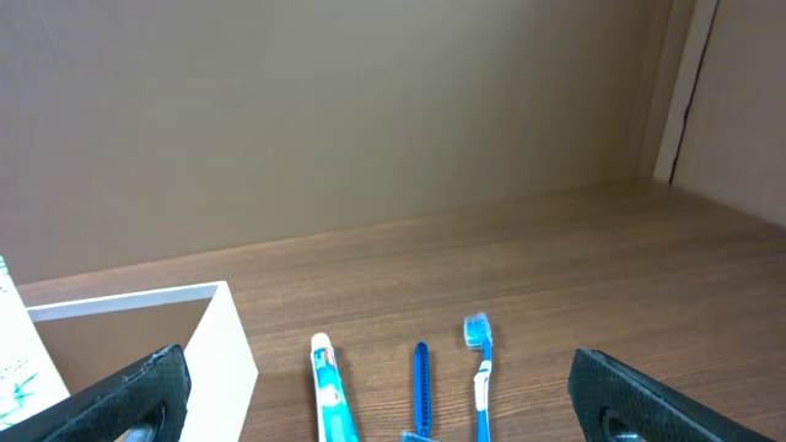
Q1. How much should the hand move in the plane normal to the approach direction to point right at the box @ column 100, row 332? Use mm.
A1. It's 239 millimeters left and 148 millimeters down in the gripper's frame.

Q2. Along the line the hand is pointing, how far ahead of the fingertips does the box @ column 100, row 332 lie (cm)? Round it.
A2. That'd be 18 centimeters.

